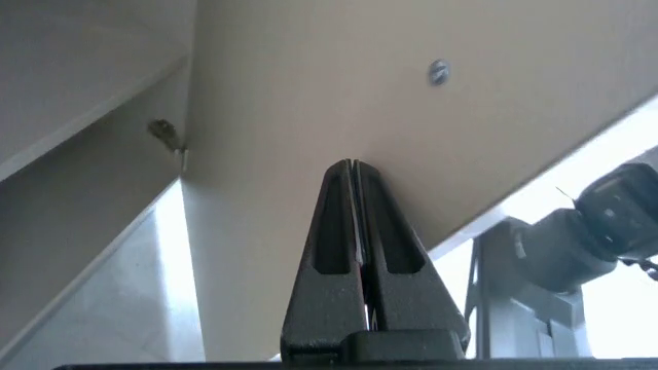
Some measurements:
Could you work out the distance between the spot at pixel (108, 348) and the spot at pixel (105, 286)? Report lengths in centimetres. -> approximately 10.8 cm
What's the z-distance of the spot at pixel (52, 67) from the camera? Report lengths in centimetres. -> approximately 34.6 cm
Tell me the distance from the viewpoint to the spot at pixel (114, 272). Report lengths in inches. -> approximately 24.4 in
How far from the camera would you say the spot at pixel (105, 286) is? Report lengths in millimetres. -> approximately 601 mm
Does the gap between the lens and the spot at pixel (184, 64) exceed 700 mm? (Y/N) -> N
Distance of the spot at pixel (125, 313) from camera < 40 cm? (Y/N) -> N
